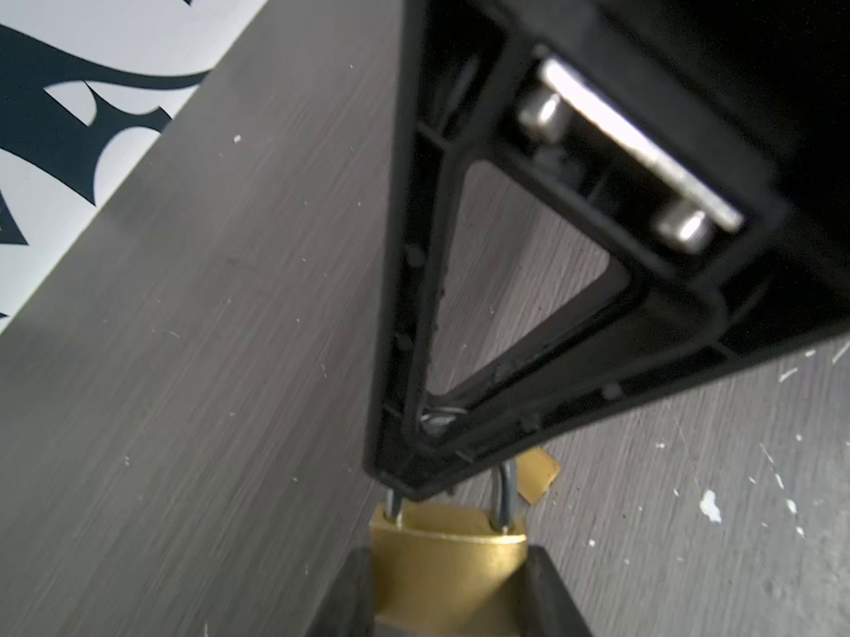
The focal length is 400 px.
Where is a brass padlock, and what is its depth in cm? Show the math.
Location: (450, 552)
Edge pixels: (372, 556), (527, 548)
Size in the image = √((527 − 372)² + (556 − 548)²) = 155 px
Physical size ≈ 3.5 cm
Depth = focal length × physical size ÷ size in the image = 400 × 3.5 ÷ 155 = 9.0 cm
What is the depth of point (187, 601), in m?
0.210
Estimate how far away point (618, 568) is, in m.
0.166
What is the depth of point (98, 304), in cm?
32.6
